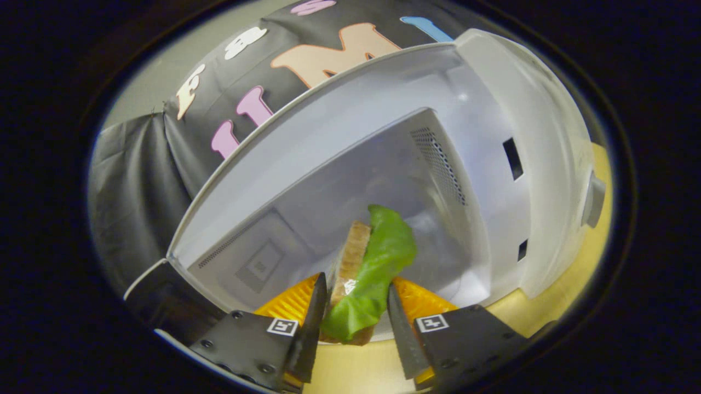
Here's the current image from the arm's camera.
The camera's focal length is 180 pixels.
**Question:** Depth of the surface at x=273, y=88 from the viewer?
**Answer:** Somewhere near 361 mm.

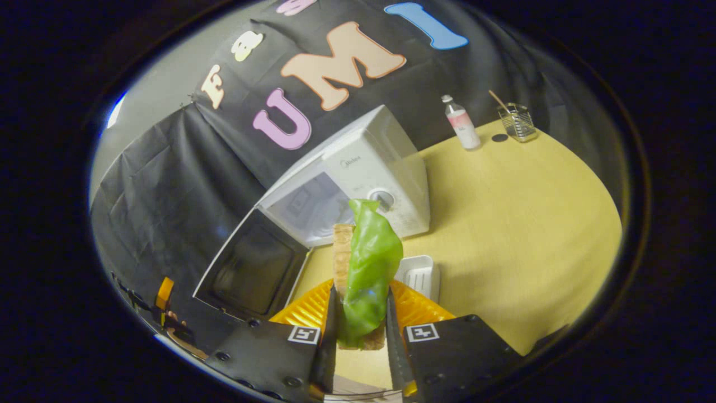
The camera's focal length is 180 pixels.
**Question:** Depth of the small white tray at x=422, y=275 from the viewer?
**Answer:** Somewhere near 253 mm.

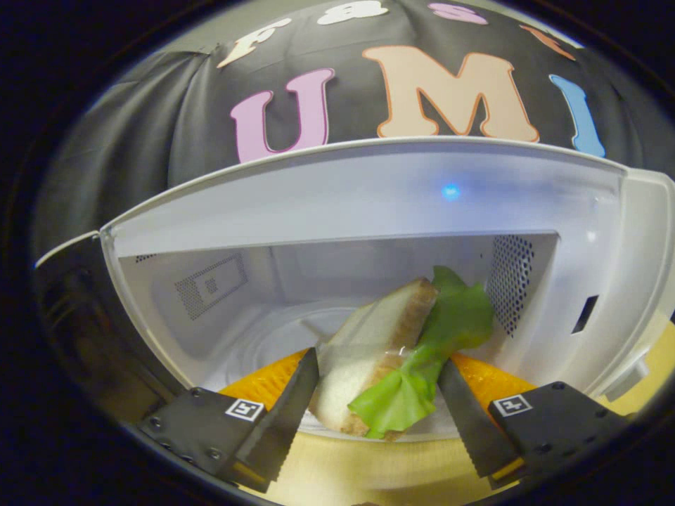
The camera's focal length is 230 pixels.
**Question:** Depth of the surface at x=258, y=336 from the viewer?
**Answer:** Somewhere near 262 mm.

